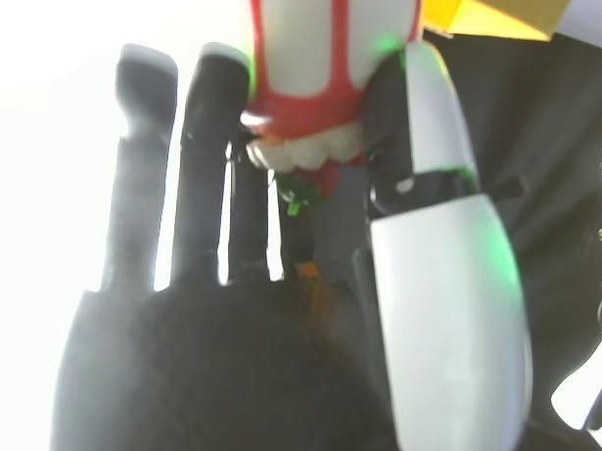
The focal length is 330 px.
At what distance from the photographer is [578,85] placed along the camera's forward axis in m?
0.674

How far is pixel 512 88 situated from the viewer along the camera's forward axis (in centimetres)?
74.4

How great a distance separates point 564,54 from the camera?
672 millimetres

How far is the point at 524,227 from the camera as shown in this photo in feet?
2.495

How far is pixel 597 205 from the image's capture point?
2.300 feet

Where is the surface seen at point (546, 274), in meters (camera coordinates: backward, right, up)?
(-0.735, 0.578, -0.114)

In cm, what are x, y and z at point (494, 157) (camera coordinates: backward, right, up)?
(-78.3, 46.8, 16.3)

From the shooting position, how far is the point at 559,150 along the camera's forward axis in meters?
0.714

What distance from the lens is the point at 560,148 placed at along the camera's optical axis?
0.712m

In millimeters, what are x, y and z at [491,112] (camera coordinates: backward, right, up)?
(-773, 452, 269)

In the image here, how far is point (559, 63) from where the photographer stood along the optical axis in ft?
2.234

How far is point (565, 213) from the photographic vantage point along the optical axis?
72.5 centimetres
